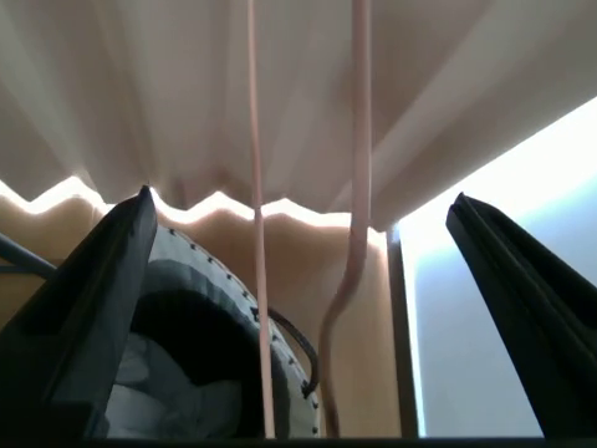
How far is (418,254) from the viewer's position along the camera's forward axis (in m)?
1.09

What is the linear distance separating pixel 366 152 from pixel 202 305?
505 millimetres

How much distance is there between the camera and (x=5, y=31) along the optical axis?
0.46 meters

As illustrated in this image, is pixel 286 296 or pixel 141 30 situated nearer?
pixel 141 30

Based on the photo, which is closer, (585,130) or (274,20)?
(274,20)

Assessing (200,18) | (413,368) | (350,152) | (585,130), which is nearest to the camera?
(200,18)

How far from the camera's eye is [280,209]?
114.6cm

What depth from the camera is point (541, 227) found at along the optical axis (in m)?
0.71

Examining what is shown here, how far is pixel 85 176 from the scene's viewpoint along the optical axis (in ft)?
2.80

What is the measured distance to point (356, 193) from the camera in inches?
38.68

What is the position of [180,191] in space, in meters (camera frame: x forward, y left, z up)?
(0.960, 0.281, 0.079)

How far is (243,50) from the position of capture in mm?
533

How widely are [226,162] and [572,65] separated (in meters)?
0.60

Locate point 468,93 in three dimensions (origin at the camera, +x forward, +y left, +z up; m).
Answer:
(0.647, -0.267, 0.204)

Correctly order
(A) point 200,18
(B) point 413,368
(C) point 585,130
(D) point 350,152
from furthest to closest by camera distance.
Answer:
1. (B) point 413,368
2. (D) point 350,152
3. (C) point 585,130
4. (A) point 200,18

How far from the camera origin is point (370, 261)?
120.2 centimetres

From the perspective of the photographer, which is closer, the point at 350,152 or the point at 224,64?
the point at 224,64

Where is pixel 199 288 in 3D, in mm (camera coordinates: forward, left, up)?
(828, 204, -133)

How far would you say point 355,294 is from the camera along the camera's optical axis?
3.853 feet

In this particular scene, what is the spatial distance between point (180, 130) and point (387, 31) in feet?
1.25

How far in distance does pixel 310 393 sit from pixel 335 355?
544mm

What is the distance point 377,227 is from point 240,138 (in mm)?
570

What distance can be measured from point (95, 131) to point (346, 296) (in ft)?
2.54
